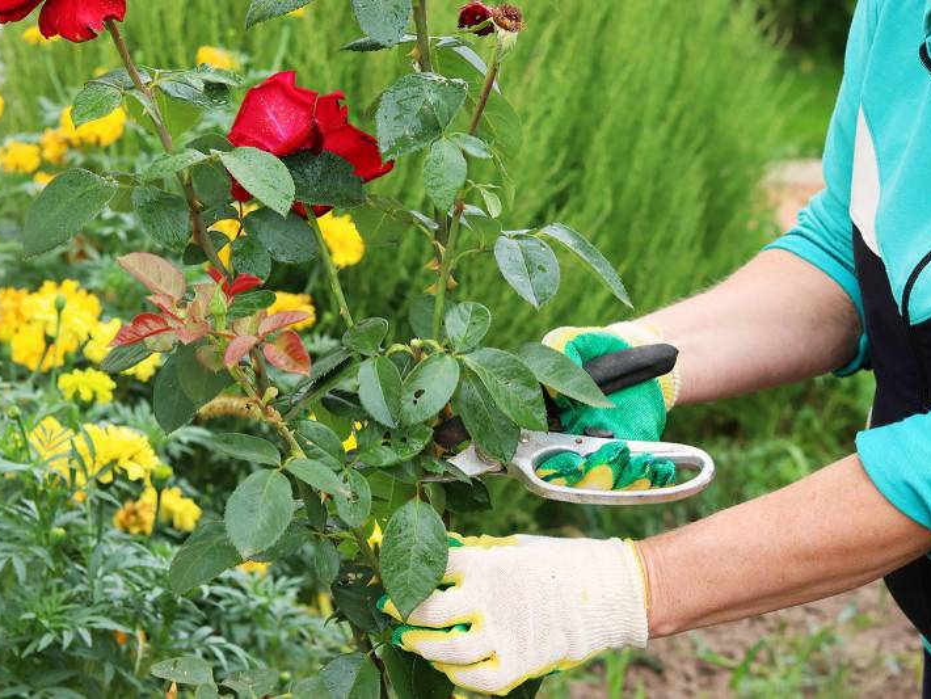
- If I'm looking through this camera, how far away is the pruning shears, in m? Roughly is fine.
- 1.3 meters
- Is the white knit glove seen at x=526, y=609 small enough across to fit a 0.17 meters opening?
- Yes
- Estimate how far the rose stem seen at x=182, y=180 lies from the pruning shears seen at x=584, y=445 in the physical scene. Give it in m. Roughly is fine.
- 0.3 meters
